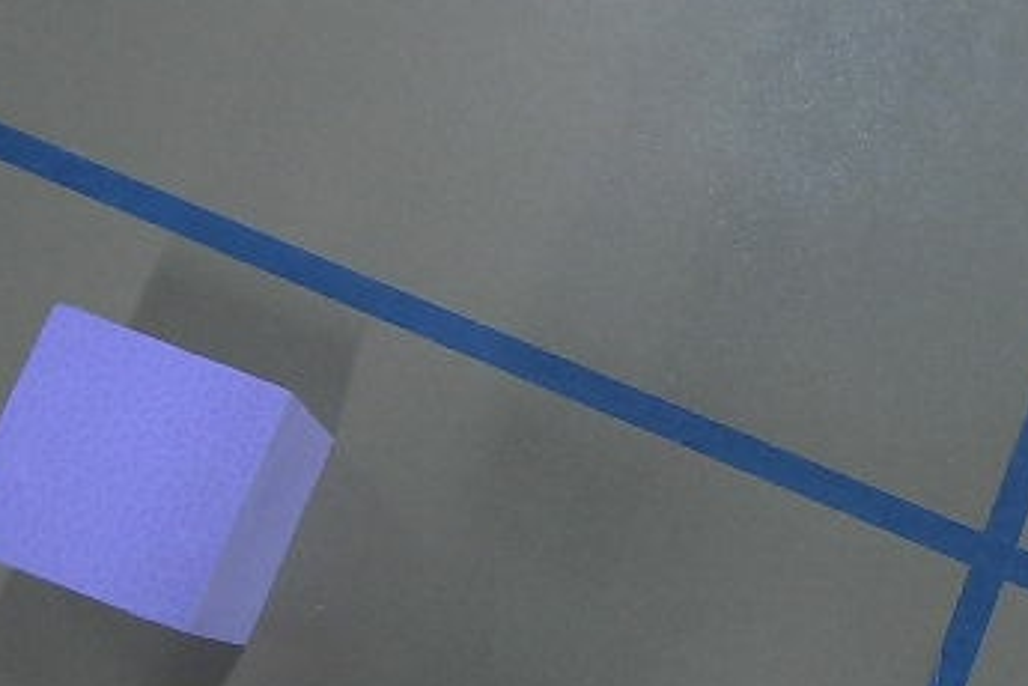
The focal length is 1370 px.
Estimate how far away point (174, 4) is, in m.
0.406
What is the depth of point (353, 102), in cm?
40.3
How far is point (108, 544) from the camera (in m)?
0.315
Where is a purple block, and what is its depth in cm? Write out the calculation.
Pixel: (144, 475)
Endpoints: (0, 421), (292, 533)
Apparent size = sqrt((292 - 0)^2 + (533 - 421)^2) = 313 px
True size: about 7.7 cm
Depth = focal length * true size / apparent size = 1370 * 7.7 / 313 = 33.7 cm
